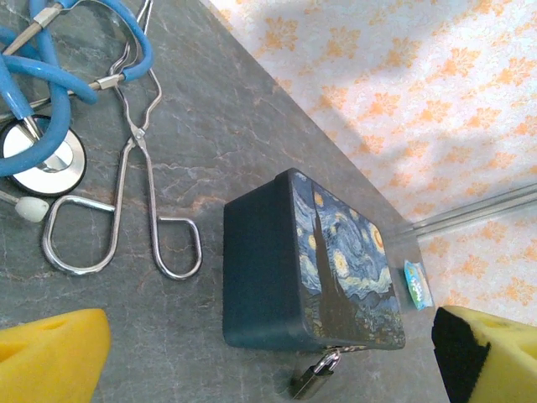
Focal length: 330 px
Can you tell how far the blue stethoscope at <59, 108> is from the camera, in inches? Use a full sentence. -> The distance between the lens and the blue stethoscope at <59, 108> is 6.9 in.
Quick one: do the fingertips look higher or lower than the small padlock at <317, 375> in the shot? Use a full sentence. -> The fingertips are higher in the shot.
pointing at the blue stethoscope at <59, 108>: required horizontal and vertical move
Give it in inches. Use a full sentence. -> Centering the claw on the blue stethoscope at <59, 108> means moving it 4.5 in to the left and 1.6 in up.
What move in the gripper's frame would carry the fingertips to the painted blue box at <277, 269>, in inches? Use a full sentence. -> The fingertips will meet the painted blue box at <277, 269> after a gripper-frame move of 0.2 in to the right, 2.7 in down and 4.6 in forward.
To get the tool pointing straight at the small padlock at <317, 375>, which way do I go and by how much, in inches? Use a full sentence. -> To aim the arm at the small padlock at <317, 375>, jog it 1.6 in to the right and 6.7 in down.
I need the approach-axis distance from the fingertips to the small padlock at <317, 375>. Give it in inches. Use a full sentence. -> The axial distance from the jaws to the small padlock at <317, 375> is 4.3 in.
